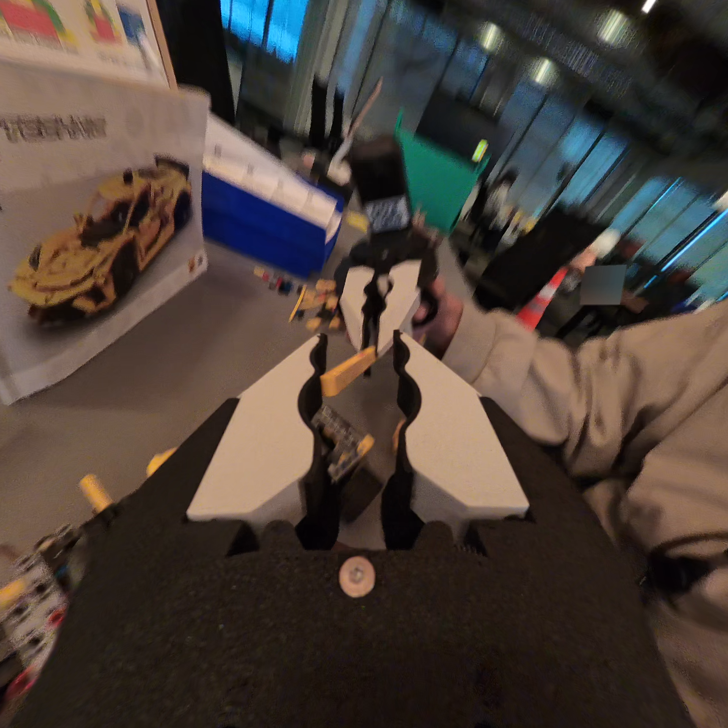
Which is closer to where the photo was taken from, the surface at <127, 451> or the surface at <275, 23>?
the surface at <127, 451>
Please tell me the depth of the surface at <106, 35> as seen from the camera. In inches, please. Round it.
10in
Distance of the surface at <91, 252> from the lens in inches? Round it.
9in
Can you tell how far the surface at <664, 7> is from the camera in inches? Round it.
130in
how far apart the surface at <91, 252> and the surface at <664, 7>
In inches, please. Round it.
234in
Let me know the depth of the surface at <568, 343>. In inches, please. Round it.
132in
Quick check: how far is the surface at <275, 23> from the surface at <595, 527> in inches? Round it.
290in
